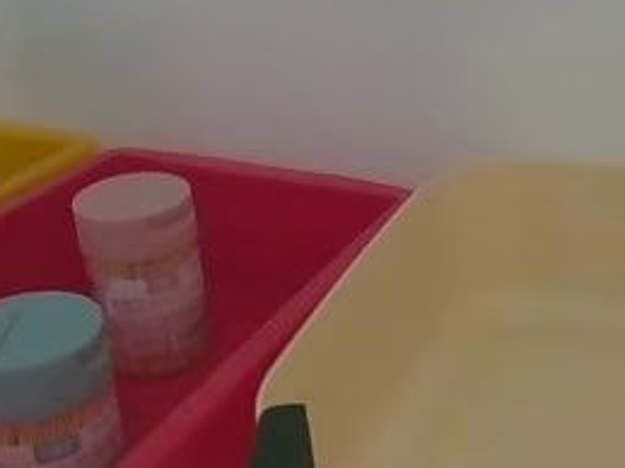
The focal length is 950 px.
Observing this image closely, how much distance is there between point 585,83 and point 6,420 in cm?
27.1

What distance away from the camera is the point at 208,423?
0.30 m

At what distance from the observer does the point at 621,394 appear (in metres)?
0.40

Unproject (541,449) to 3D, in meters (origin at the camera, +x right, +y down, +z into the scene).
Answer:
(0.093, 0.088, 0.378)

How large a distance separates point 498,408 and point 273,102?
0.642 ft

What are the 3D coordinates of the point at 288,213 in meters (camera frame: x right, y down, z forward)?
(-0.011, -0.010, 0.475)

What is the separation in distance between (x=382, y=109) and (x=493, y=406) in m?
0.15

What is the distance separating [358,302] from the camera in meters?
0.36

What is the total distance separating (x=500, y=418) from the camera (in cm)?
39.9

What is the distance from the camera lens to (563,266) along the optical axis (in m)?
0.46

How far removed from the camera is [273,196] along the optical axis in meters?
0.47

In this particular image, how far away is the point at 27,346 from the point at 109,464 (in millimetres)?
52

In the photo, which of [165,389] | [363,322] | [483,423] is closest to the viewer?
[363,322]

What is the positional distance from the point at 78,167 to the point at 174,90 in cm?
6.4

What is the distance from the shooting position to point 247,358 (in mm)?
327

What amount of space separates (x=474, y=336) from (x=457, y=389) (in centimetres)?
4.1

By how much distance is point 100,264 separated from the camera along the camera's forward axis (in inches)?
16.54

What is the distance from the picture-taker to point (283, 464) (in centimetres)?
16.0

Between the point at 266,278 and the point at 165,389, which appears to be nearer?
the point at 165,389

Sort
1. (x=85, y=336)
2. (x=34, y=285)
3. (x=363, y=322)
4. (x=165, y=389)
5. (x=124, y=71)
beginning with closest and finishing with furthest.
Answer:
(x=85, y=336) < (x=363, y=322) < (x=165, y=389) < (x=34, y=285) < (x=124, y=71)

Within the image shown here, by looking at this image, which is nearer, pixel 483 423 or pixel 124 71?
pixel 483 423

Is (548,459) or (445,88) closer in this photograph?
(548,459)

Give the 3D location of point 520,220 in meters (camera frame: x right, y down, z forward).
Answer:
(0.101, -0.006, 0.455)
